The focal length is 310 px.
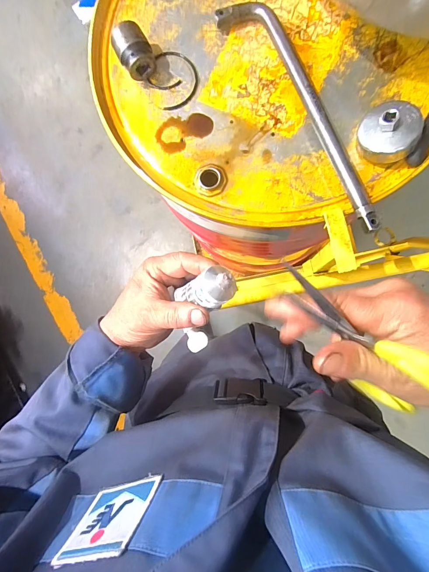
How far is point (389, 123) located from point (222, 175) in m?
0.225

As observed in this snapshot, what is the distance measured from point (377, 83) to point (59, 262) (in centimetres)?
140.9

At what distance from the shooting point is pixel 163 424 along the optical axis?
0.970ft

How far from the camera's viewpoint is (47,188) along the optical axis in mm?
1501

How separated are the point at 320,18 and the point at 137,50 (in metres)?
0.277

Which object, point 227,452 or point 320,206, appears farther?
point 320,206

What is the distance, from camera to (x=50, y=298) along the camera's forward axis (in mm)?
1454

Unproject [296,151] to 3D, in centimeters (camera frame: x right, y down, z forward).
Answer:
(12.1, -19.9, 46.4)

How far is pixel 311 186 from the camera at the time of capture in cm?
45.5

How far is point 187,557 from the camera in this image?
0.166 meters

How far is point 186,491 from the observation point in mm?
221

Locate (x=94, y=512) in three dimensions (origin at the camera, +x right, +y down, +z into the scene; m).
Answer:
(-0.090, 0.170, 0.236)

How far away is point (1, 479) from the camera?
0.287 meters

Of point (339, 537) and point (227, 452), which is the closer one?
point (339, 537)

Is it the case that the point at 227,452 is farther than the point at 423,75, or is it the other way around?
the point at 423,75

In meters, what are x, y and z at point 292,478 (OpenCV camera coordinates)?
(0.055, 0.136, 0.223)

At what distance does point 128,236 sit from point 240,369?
1158 mm

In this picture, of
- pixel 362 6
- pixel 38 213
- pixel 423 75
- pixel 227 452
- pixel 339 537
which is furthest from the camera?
pixel 38 213

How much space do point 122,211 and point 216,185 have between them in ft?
3.443

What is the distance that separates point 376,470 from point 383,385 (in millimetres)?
83

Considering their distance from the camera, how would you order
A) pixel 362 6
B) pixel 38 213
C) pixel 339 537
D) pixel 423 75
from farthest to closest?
pixel 38 213
pixel 423 75
pixel 362 6
pixel 339 537

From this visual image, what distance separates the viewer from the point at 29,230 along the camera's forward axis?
4.918 ft

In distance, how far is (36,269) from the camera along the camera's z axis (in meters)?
1.467
